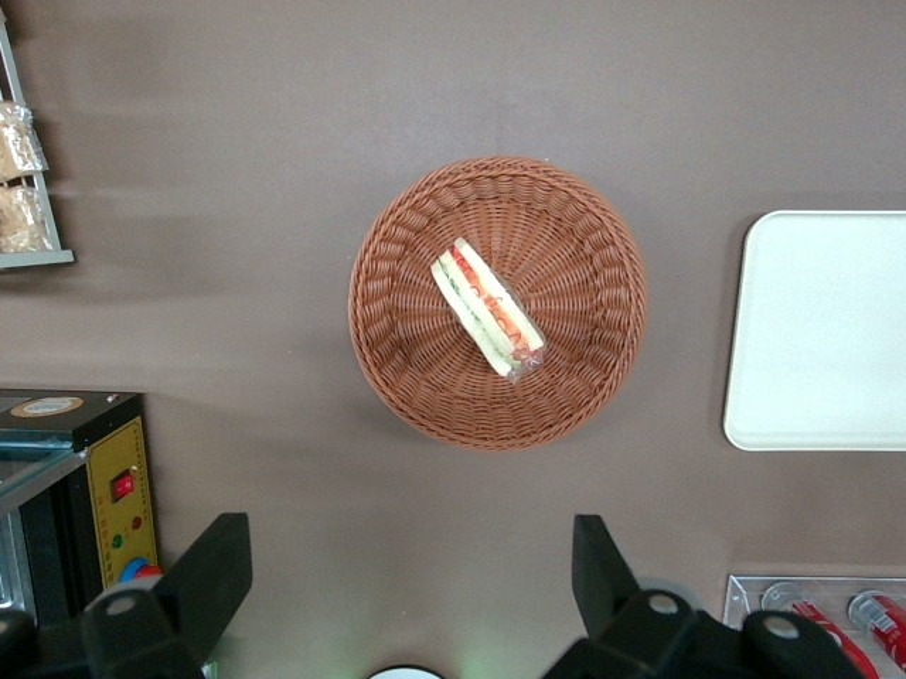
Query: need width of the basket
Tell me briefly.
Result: Looks like 28.8 centimeters.
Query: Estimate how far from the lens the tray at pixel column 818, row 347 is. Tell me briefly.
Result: Roughly 60.0 centimeters.
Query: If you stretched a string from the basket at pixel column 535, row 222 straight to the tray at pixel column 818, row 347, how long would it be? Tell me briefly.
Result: 34.5 centimeters or so.
